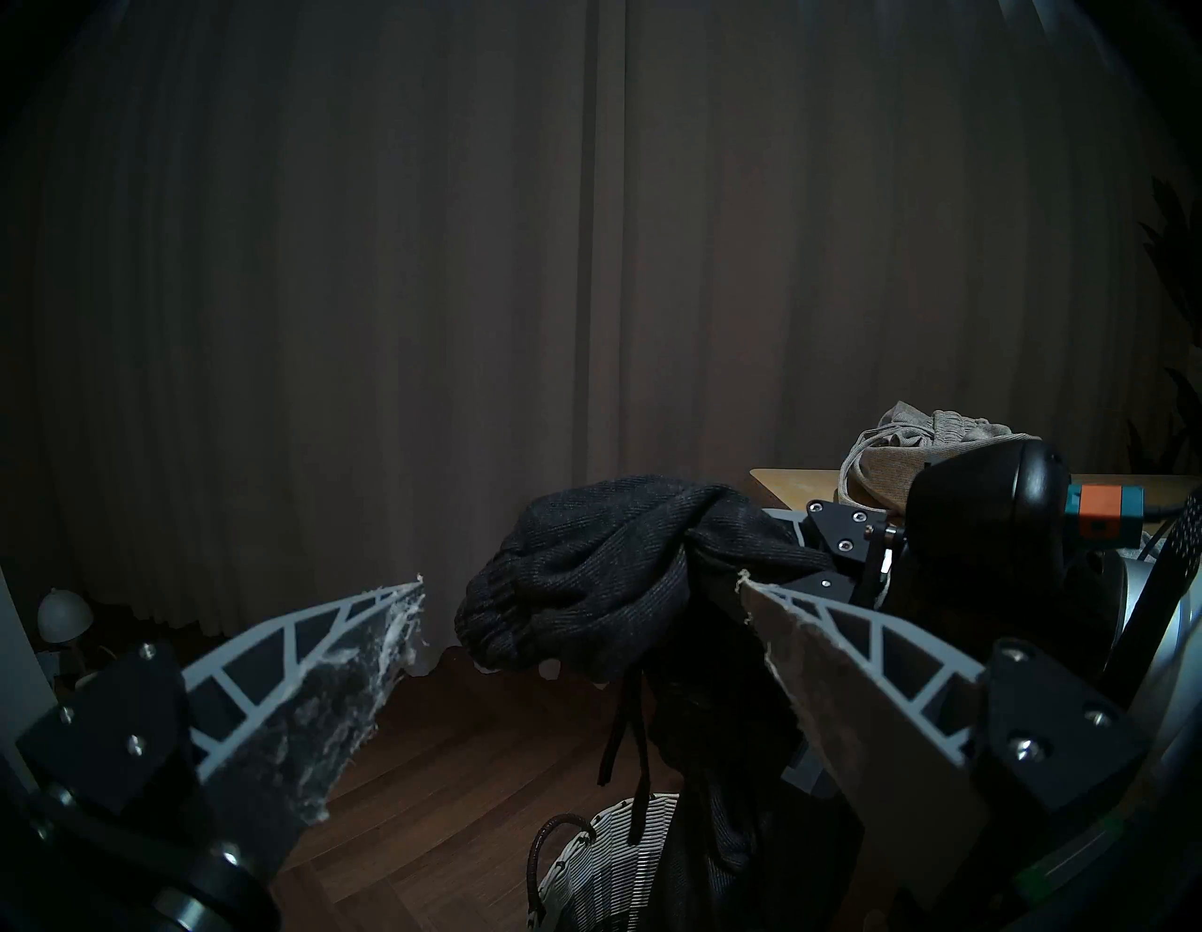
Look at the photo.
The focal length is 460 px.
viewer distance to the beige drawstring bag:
0.40 m.
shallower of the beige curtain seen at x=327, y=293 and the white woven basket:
The white woven basket.
